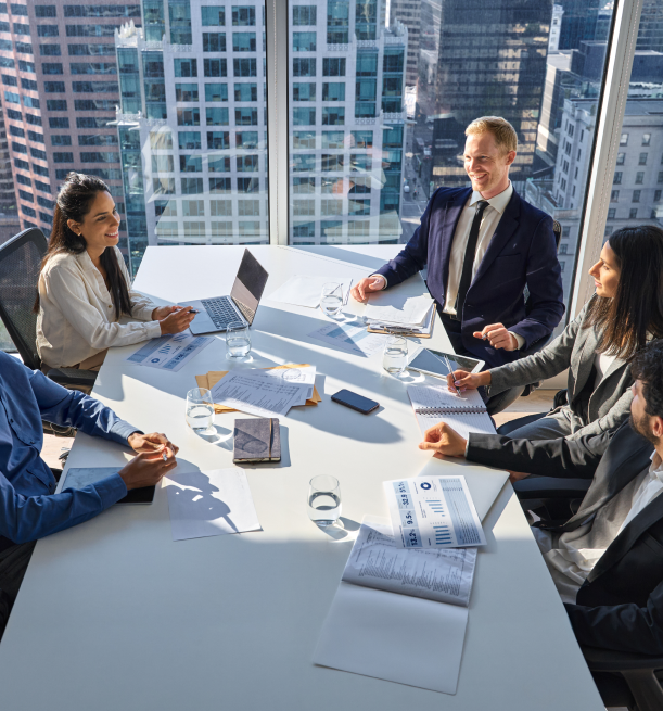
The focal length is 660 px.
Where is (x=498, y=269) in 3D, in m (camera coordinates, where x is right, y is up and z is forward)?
(0.72, 0.37, 2.85)

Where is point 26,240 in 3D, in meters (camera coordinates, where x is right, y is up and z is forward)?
(-1.22, 0.46, 2.67)

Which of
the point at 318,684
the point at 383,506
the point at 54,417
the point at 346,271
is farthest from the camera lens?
the point at 346,271

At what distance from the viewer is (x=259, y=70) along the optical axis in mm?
3479

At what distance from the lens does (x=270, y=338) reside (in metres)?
2.54

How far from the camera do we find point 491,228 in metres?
2.90

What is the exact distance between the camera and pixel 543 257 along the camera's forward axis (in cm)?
278

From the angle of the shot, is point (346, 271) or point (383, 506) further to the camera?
point (346, 271)

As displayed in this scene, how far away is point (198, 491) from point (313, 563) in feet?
1.27

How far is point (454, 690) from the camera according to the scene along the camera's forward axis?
117 cm

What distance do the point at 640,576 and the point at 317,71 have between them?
2.93m

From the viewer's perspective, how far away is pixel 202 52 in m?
3.42

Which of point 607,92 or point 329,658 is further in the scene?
point 607,92

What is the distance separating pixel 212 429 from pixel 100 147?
2.31 m

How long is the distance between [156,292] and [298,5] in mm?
1665

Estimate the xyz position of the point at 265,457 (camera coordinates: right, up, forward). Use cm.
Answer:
(-18, -27, 178)

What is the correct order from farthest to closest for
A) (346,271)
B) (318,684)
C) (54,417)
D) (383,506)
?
1. (346,271)
2. (54,417)
3. (383,506)
4. (318,684)

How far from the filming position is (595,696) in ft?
3.84

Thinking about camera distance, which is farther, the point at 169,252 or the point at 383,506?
the point at 169,252

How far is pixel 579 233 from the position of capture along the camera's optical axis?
3.78 m

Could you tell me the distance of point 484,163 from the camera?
279 cm

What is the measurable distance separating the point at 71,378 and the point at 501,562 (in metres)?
1.66

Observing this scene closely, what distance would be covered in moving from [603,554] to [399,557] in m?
0.50
